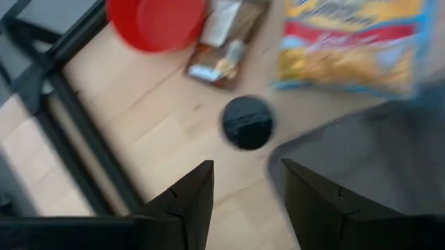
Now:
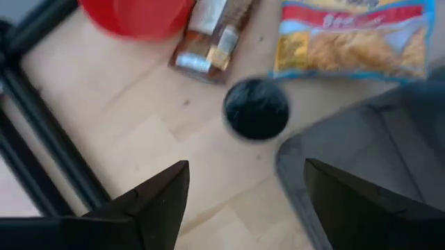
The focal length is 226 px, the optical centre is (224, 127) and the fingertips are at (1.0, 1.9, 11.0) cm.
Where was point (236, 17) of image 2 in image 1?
[242, 32]
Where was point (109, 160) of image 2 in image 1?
[133, 154]
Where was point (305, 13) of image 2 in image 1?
[304, 31]
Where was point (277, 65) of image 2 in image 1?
[278, 76]
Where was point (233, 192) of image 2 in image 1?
[237, 187]
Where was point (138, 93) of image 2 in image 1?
[157, 97]
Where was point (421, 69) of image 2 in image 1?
[408, 86]
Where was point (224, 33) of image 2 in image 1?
[231, 47]
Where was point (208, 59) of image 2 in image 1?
[217, 70]
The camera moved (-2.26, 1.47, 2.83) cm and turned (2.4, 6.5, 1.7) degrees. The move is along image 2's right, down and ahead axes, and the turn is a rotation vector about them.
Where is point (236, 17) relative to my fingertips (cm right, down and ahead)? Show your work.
Same point in image 1: (242, 32)
Lens distortion: small
With the camera's turn undone = (242, 32) rotated by (-2.4, -6.5, -1.7) degrees = (214, 43)
Disparity in y = 43 - 17 = 26 px
Pixels from centre = 43 - 127 = -84 px
Depth = (focal length * move down - pixels from centre * move ahead) / disparity = (226 * 1.47 - (-84) * 2.83) / 26 = (332.22 - (-237.72)) / 26 = 569.94 / 26 = 21.9 cm
Right of the camera = (x - centre x) * depth / focal length = (236 - 224) * 21.9 / 226 = 1.2 cm
Down from the camera = (y - centre y) * depth / focal length = (17 - 127) * 21.9 / 226 = -10.7 cm
Offset = (right, down, depth) - fingertips = (1.2, -10.7, 21.9) - (1.0, 1.9, 11.0) = (0.2, -12.6, 10.9) cm
Between the fingers? no
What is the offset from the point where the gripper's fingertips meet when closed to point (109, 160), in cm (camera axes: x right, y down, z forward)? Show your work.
Same point in image 1: (133, 154)
Lens distortion: small
With the camera's turn undone = (133, 154) rotated by (-2.4, -6.5, -1.7) degrees = (102, 169)
Disparity in y = 169 - 160 = 9 px, too small to triangulate
Depth by eye ≈ 26.6 cm
Right of the camera = (x - centre x) * depth / focal length = (109 - 224) * 26.6 / 226 = -13.5 cm
Down from the camera = (y - centre y) * depth / focal length = (160 - 127) * 26.6 / 226 = 3.9 cm
Offset = (right, down, depth) - fingertips = (-13.5, 3.9, 26.6) - (1.0, 1.9, 11.0) = (-14.5, 2.0, 15.6) cm
Between the fingers? no
